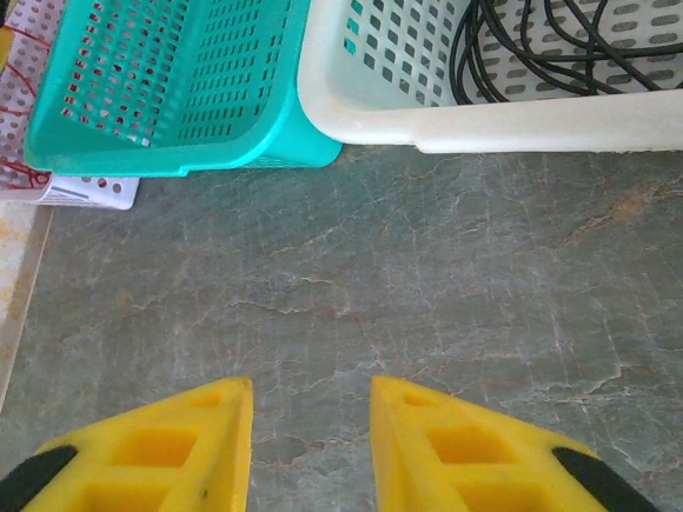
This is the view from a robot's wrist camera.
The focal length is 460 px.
Measuring sideways from the white basket at (x=518, y=124), which edge of the frame, right or left, could a ruler reach only in the longest distance?
Answer:
left
If the white basket at (x=518, y=124) were nudged toward the picture's centre line, which way would it travel, right or left?
Answer:
left
